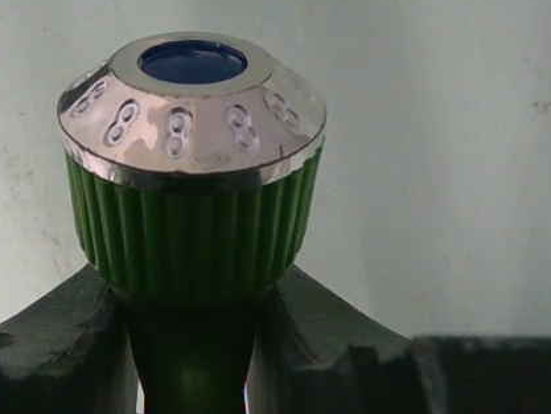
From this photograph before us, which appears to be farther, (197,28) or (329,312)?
(197,28)

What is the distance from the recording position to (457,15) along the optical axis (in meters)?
0.272

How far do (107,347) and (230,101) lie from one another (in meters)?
0.040

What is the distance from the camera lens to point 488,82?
275 millimetres

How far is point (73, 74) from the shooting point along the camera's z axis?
37.8 centimetres

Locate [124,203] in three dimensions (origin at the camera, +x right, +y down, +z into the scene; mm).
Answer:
(-20, -1, 75)

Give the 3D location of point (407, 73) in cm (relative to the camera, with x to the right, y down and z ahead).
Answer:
(6.4, -6.6, 28.8)

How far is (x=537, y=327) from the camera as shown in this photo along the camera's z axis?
0.300 metres

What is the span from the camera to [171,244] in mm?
78

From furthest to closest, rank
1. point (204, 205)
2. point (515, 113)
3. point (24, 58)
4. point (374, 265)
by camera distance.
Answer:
point (24, 58)
point (374, 265)
point (515, 113)
point (204, 205)

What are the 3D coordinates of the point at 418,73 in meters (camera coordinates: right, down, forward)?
(0.069, -0.066, 0.287)

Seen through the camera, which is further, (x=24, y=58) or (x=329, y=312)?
(x=24, y=58)

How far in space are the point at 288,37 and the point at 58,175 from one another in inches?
8.31

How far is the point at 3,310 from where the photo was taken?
0.488m

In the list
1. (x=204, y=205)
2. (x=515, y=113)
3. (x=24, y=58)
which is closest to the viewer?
(x=204, y=205)

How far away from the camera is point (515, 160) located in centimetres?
28.1

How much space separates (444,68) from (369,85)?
0.120 feet

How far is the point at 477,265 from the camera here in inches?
11.93

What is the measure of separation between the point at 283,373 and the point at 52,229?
40.8cm

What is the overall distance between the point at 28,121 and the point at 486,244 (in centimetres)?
32.2

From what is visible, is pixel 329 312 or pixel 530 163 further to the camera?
pixel 530 163

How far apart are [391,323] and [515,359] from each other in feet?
1.002

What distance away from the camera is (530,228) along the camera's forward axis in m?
0.288
